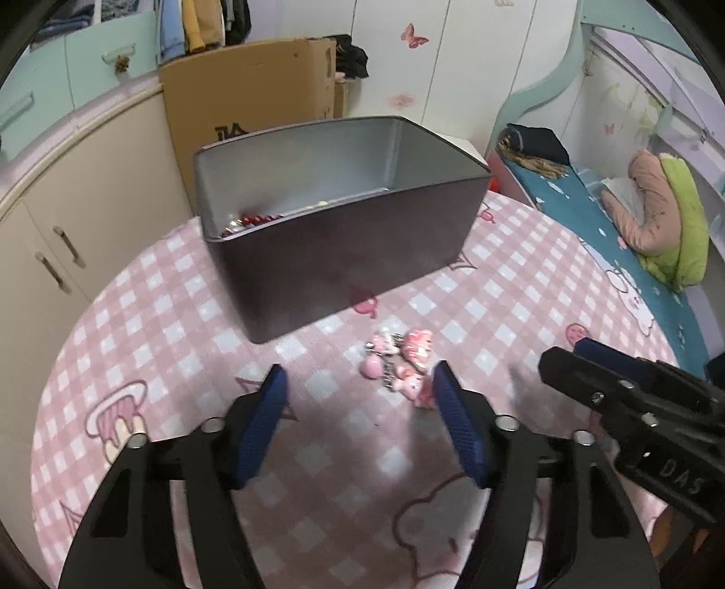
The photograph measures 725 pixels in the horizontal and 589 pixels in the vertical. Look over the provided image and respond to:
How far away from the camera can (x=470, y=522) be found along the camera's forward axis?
8.9 cm

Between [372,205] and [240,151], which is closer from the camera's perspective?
[372,205]

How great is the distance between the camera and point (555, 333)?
0.504 feet

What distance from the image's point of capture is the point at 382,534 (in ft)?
0.286

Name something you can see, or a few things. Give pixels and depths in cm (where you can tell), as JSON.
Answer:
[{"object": "teal cover", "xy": [603, 222]}, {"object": "cardboard box", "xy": [254, 100], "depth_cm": 53.4}, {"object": "dark metal tin", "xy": [345, 254], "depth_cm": 11.7}, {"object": "round table", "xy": [159, 290], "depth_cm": 14.8}]

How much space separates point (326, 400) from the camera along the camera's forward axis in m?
0.122

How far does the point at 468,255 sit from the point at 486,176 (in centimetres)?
7.1

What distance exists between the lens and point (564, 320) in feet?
0.528

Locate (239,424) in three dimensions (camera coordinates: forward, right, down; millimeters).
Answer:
(75, -36, 37)

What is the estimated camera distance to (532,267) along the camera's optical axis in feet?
0.618

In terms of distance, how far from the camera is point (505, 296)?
6.60 inches

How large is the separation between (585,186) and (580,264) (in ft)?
4.988

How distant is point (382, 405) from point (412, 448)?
2.5cm

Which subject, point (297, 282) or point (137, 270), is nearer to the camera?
point (297, 282)

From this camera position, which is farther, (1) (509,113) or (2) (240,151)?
(1) (509,113)

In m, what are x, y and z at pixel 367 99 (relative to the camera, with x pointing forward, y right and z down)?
(1.107, 0.048, -0.984)

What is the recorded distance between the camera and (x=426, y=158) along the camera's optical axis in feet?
0.561

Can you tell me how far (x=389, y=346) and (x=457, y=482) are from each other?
2.92 inches
